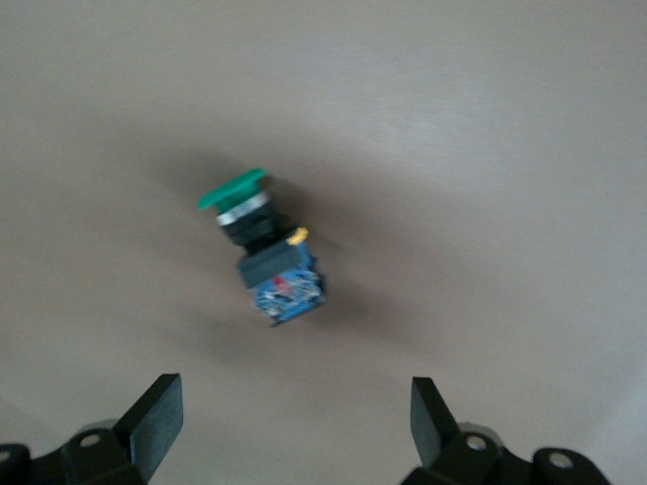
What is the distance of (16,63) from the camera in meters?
0.213

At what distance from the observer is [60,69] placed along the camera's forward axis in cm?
21.2

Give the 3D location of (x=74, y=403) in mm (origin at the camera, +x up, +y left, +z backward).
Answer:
(-109, 172, -264)

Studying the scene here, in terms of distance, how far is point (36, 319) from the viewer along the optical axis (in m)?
0.251

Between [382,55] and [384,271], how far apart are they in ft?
0.379

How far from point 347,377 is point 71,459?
167 mm

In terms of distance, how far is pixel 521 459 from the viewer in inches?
4.16

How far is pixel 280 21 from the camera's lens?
198 millimetres

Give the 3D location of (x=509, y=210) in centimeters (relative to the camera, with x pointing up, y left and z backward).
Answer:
(1.8, -9.9, -21.2)

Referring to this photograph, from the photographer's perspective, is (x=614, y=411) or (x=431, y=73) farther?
(x=614, y=411)

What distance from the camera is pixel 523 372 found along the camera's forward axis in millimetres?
233

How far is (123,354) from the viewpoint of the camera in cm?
25.2

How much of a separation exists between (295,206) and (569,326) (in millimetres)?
172

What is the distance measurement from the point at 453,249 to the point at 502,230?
0.028m

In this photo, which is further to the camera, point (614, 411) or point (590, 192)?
point (614, 411)

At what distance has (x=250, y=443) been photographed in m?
0.261

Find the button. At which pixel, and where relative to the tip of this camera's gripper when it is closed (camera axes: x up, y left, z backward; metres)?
(261, 250), offset (0.057, 0.022, -0.036)
